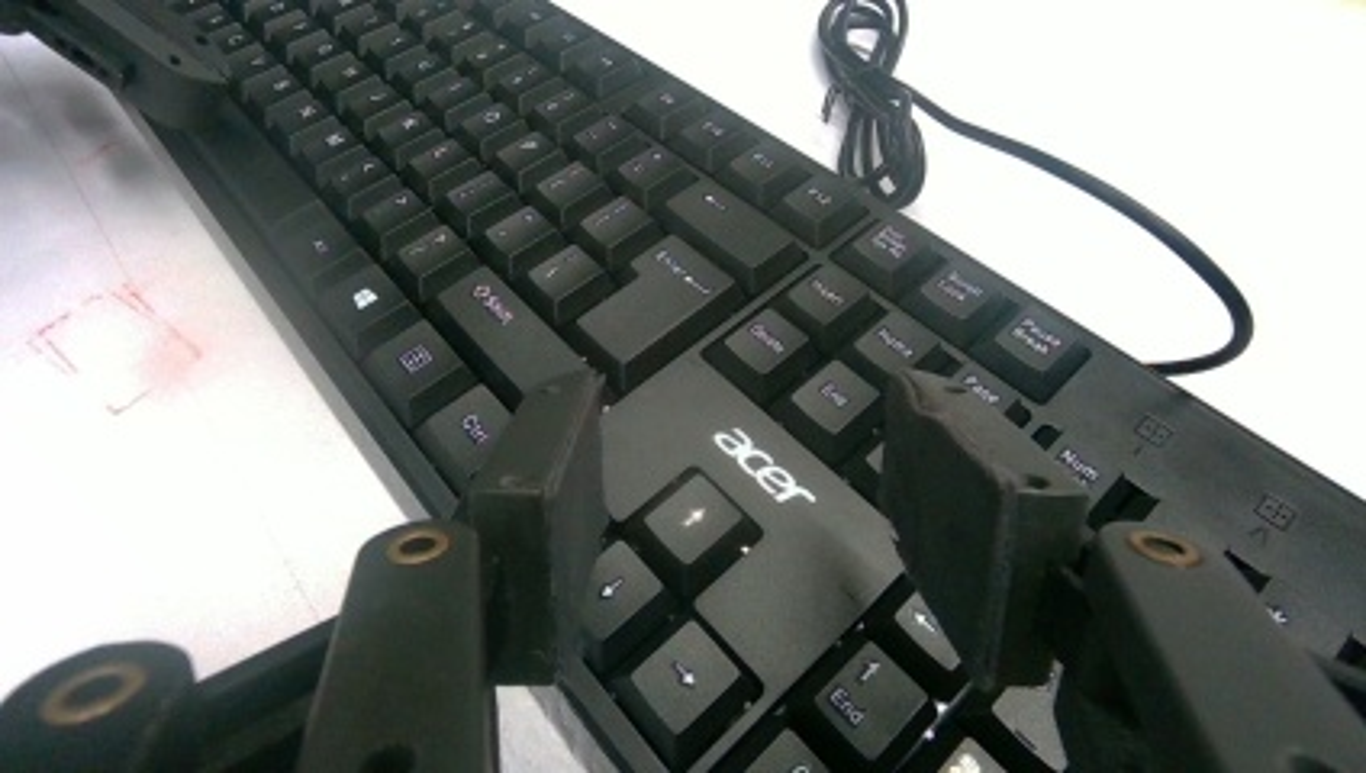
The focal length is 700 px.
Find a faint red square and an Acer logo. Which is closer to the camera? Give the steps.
Faint red square: at (111, 346), depth ≈ 17.9 cm
Acer logo: at (732, 442), depth ≈ 13.8 cm
Depths: 13.8 < 17.9
Closer: Acer logo
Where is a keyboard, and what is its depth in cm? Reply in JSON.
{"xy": [513, 217], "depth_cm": 17.4}
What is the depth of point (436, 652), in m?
0.055
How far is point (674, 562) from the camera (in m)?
0.122
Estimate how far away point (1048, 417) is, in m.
0.137
